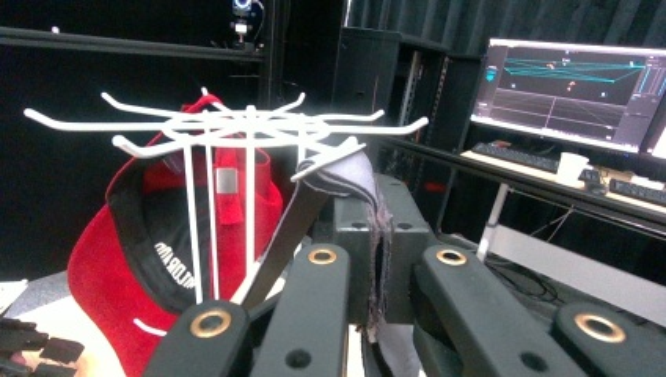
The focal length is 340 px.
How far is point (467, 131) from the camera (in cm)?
154.9
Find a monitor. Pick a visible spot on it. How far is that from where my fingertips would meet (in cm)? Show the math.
Where the fingertips would meet: at (359, 208), depth: about 11.2 cm
Monitor: at (574, 93), depth: about 126.1 cm
Ahead = object depth - fingertip depth = 126.1 - 11.2 = 114.9 cm
Right of the fingertips: about 89.1 cm
Down from the fingertips: about -35.9 cm
Straight-line distance = sqrt(ahead^2 + right^2 + down^2) = sqrt(114.9^2 + 89.1^2 + (-35.9)^2) = 149.8 cm
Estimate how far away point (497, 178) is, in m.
1.008
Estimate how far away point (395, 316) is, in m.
0.083
